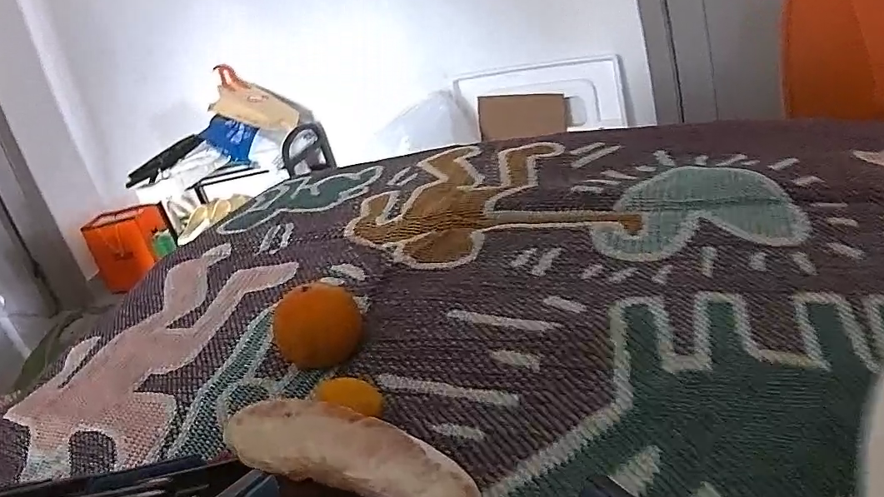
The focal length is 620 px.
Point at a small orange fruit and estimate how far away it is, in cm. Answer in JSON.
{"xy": [316, 321], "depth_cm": 27.1}
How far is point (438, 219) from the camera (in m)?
0.372
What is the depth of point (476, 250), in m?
0.331
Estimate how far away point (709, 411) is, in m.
0.194
